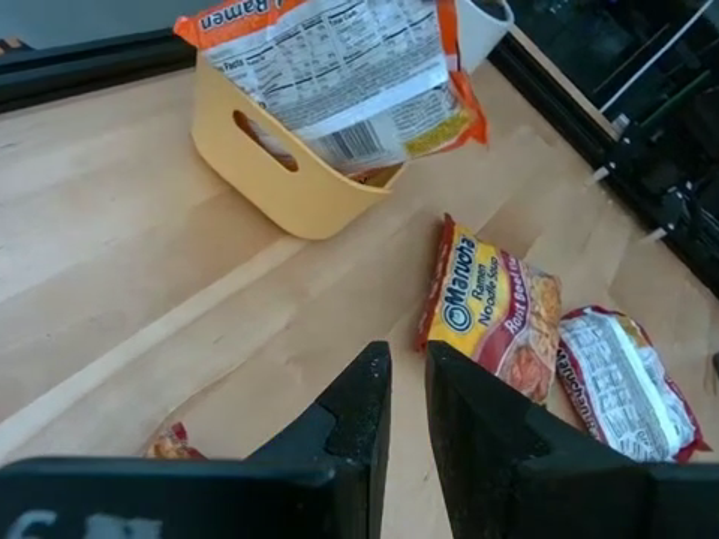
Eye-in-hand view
Prompt: If you measured from the camera, would point 707,253 or point 261,399 be closer?
Response: point 261,399

Prompt: Distance of point 718,484 from the lens? (Unit: centimeters)
Response: 3.5

Prompt: Camera distance of point 463,337? (Unit: centimeters)
Response: 31.9

Prompt: what is distance of point 701,418 to the camera
(Unit: centimeters)
Response: 47.0

Prompt: What depth would a depth sensor at the camera report for point 628,213? (Unit: centimeters)
Response: 62.4

